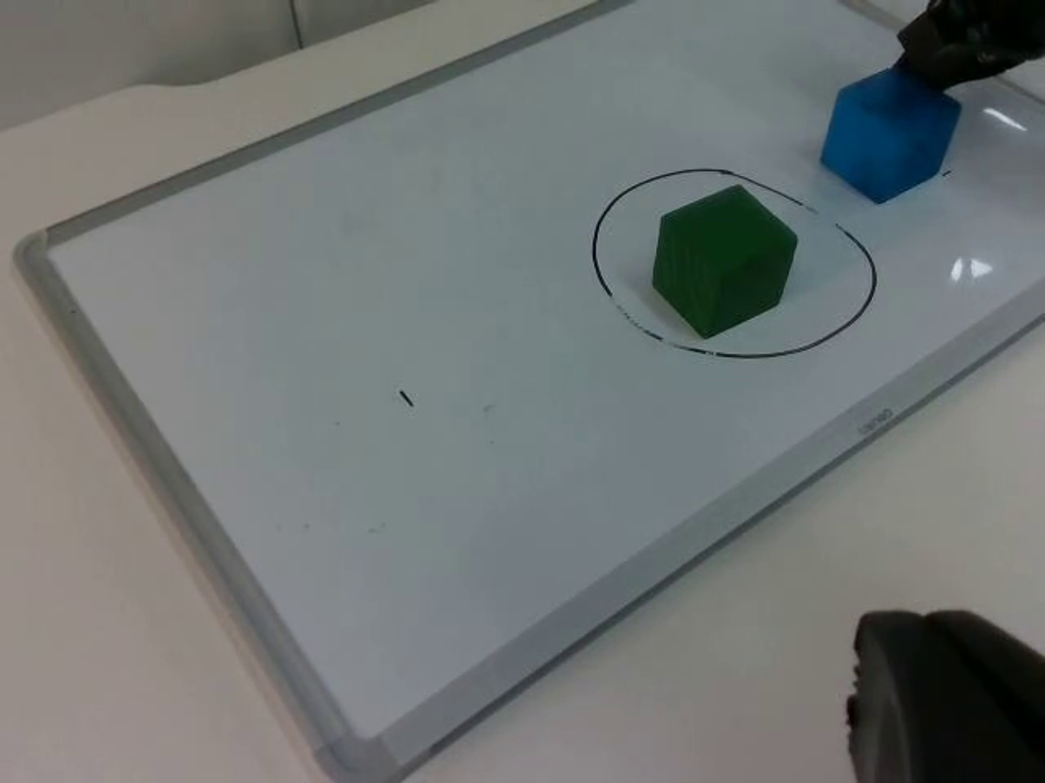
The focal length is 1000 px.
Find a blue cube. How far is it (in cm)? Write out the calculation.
Location: (890, 134)
Opposite edges: (836, 105), (940, 165)
Apparent span = sqrt((940 - 836)^2 + (165 - 105)^2) = 120 px
Physical span: about 7.1 cm
Distance = focal length * physical span / apparent span = 1000 * 7.1 / 120 = 59.2 cm
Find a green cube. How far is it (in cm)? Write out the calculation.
Location: (724, 248)
Opposite edges: (674, 211), (770, 307)
Apparent span = sqrt((770 - 674)^2 + (307 - 211)^2) = 136 px
Physical span: about 7.2 cm
Distance = focal length * physical span / apparent span = 1000 * 7.2 / 136 = 52.9 cm
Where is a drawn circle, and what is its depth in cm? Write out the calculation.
Location: (833, 286)
Opposite edges: (601, 215), (855, 324)
Apparent span = sqrt((855 - 601)^2 + (324 - 215)^2) = 276 px
Physical span: about 15.6 cm
Distance = focal length * physical span / apparent span = 1000 * 15.6 / 276 = 56.5 cm
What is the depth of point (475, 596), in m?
0.427
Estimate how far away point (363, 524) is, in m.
0.451
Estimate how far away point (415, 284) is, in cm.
55.2
